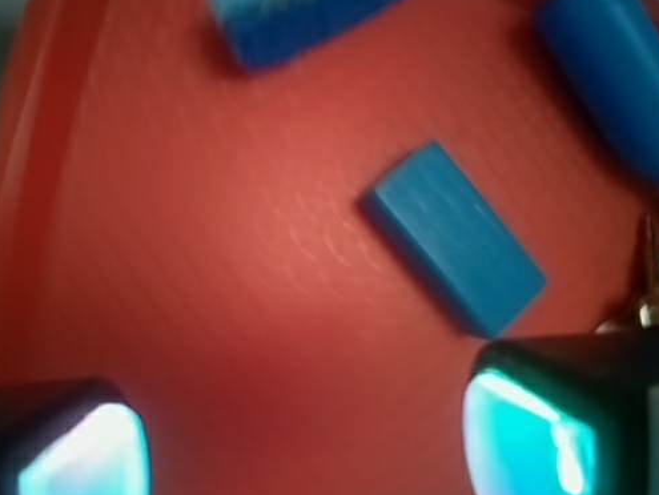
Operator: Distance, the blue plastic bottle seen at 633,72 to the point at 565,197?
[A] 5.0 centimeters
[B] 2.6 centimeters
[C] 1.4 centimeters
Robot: A
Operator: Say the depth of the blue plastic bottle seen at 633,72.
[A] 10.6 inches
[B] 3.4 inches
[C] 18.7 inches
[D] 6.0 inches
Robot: D
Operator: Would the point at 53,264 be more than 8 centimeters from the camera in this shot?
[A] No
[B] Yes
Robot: B
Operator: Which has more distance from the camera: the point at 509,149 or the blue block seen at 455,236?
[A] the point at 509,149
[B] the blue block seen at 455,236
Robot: A
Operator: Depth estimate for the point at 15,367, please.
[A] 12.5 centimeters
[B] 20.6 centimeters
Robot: A
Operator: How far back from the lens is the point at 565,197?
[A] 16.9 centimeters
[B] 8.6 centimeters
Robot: A
